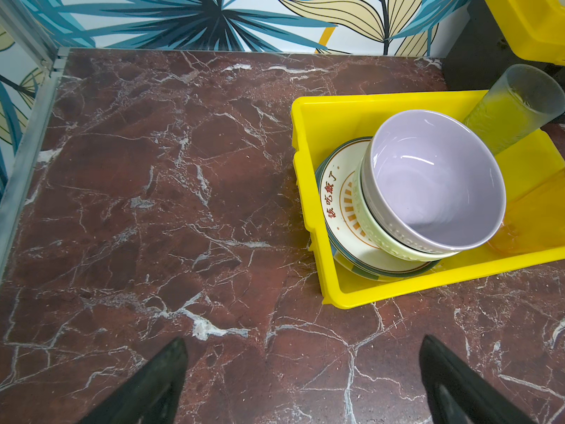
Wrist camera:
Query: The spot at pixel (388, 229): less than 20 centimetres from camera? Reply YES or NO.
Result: NO
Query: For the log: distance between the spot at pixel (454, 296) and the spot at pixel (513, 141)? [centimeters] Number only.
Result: 22.1
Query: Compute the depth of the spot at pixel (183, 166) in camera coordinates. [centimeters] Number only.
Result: 37.6
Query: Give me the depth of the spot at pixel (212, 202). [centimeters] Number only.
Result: 35.7
